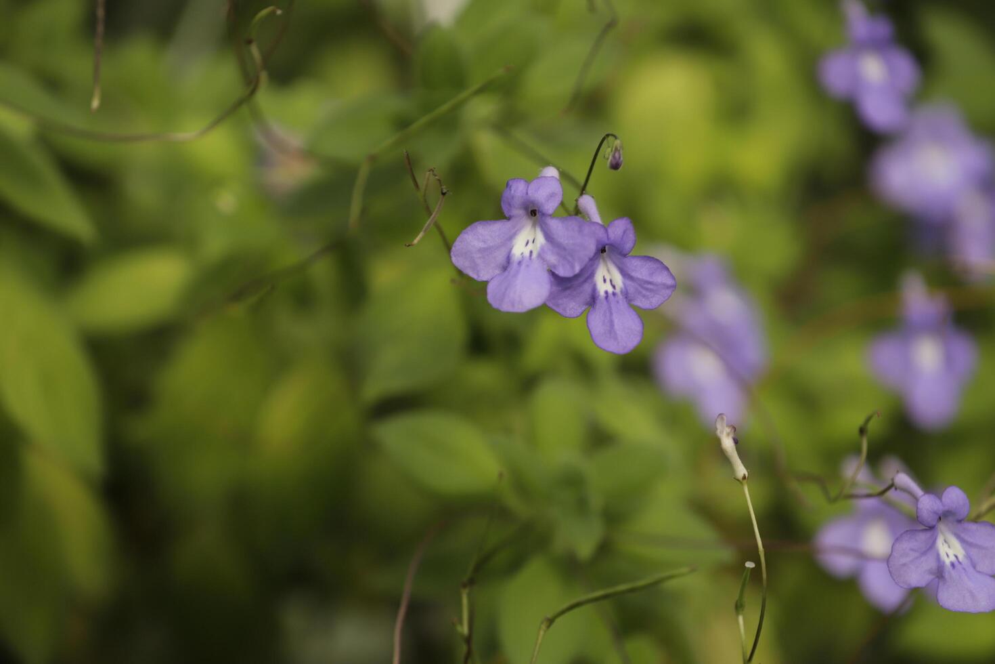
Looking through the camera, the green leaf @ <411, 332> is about 0.334 m away.
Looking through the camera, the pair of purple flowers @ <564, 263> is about 0.255 m away.
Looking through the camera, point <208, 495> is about 0.381 m away.
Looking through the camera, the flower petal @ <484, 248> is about 0.259 m away.
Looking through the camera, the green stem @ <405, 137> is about 0.304 m away.
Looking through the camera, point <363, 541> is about 0.408 m away.
